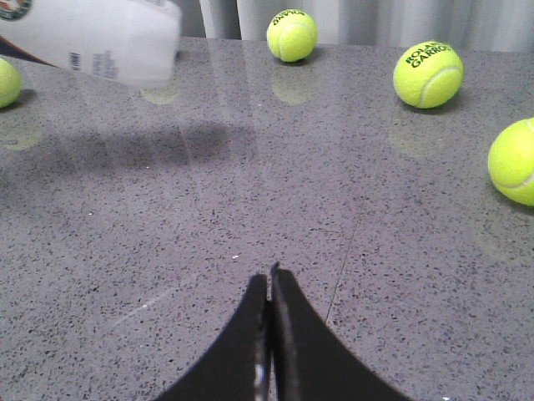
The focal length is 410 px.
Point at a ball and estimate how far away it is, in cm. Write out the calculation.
Pixel: (429, 70)
Edge pixels: (428, 41), (428, 108)
Size in the image = 108 - 41 = 67 px
Real size ~ 6.3 cm
Depth = focal length * real size / size in the image = 410 * 6.3 / 67 = 38.6 cm
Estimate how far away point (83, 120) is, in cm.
50.0
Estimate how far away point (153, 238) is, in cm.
32.4
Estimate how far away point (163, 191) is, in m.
0.372
